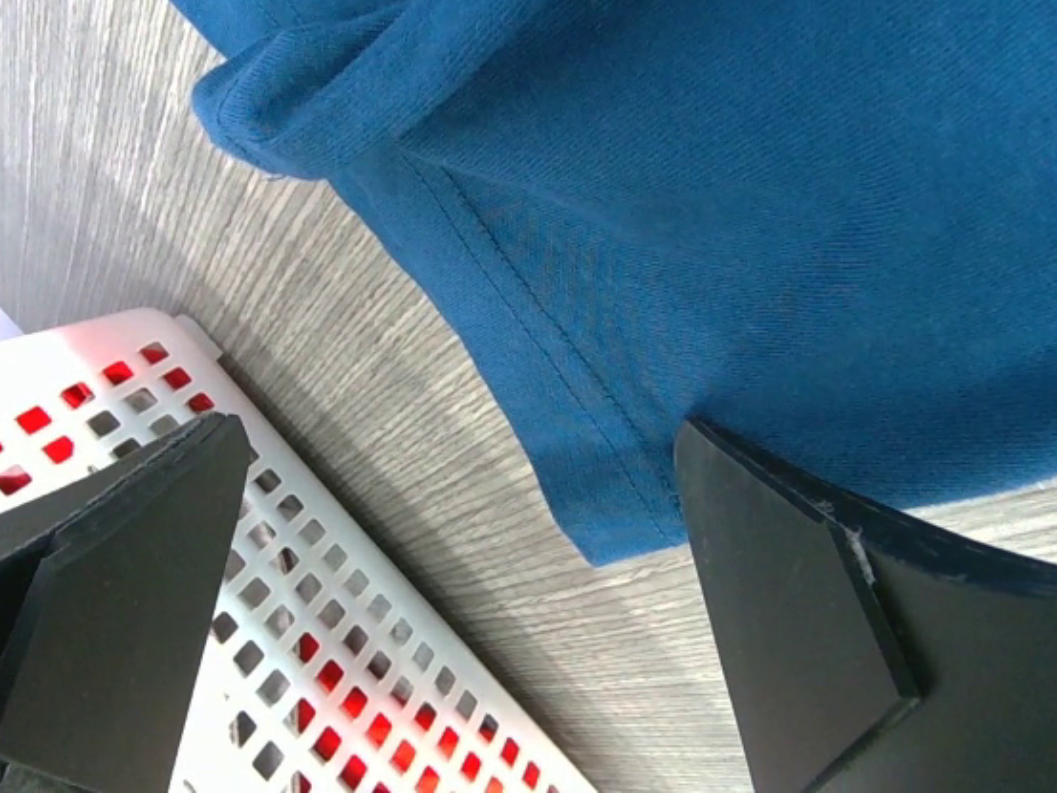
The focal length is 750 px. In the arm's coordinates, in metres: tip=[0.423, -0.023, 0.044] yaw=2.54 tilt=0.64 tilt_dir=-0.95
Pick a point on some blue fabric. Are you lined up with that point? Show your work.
Blue fabric: pixel (725, 148)
Where the gripper would land if lowered straight down: (526, 363)
Gap right in the image ≈ 0.033 m
Gap up in the image ≈ 0.059 m
Image right, in the arm's axes = (cos(yaw), sin(yaw)) = (cos(2.54), sin(2.54)) = (-0.824, 0.566)
Image up, in the arm's axes = (-sin(yaw), cos(yaw)) = (-0.566, -0.824)
Move = gap right × image right + gap up × image up = 0.033 × (-0.824, 0.566) + 0.059 × (-0.566, -0.824) = (-0.061, -0.030) m
Target = tip + move = (0.423, -0.023) + (-0.061, -0.030) = (0.362, -0.053) m
Length of the move = √((-0.061)² + (-0.030)²) = 0.068 m
Lined up (within 0.02 m)? 0.068 ≥ 0.02, so no
